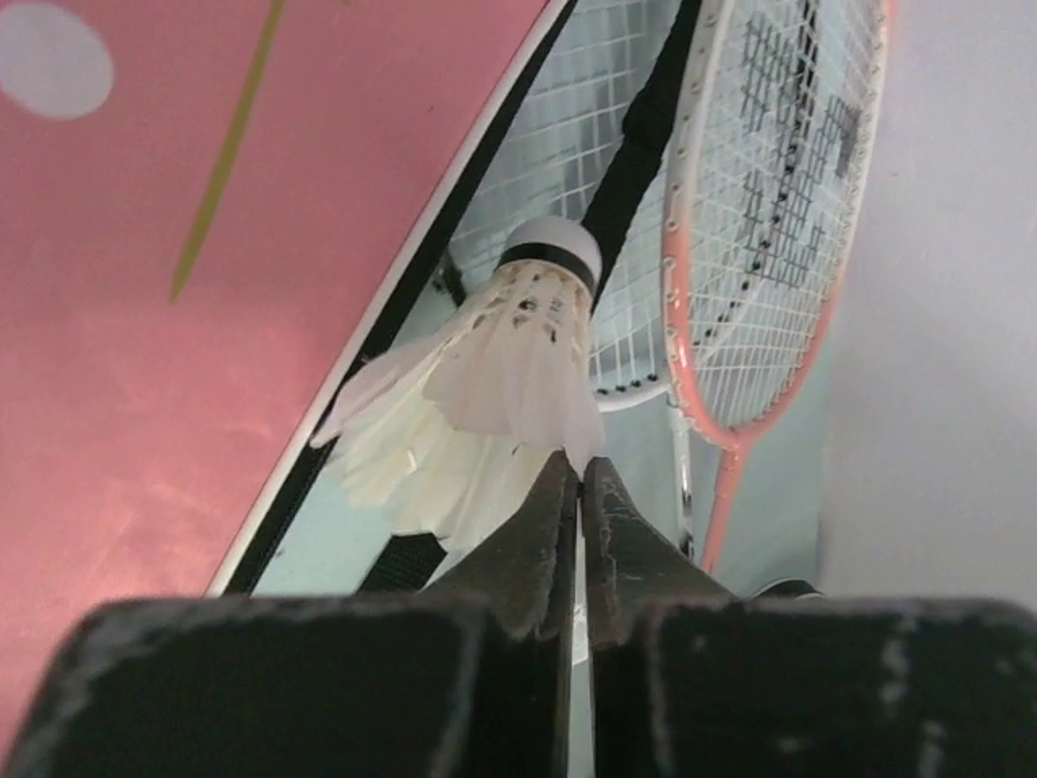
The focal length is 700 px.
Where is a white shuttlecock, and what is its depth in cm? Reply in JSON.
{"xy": [456, 414], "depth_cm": 13.8}
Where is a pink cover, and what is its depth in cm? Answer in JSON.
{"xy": [102, 401], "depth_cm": 12.1}
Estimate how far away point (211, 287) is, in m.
0.128
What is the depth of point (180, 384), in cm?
13.0
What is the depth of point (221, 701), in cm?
3.1
